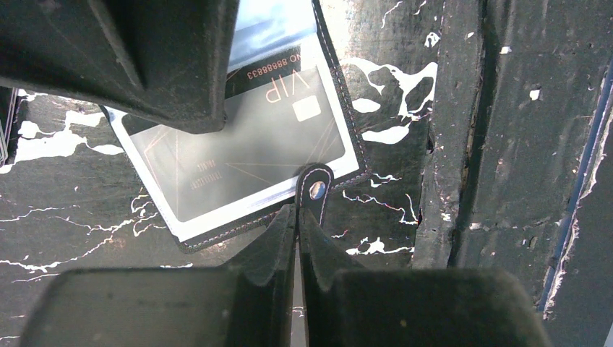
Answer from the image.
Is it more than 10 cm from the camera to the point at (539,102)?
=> yes
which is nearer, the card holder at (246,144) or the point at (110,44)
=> point at (110,44)
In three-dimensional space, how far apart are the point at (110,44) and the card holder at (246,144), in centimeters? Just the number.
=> 7.5
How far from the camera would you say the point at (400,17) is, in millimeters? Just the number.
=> 139
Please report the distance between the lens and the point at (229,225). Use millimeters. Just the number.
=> 152
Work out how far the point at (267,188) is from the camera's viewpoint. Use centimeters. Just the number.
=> 14.7
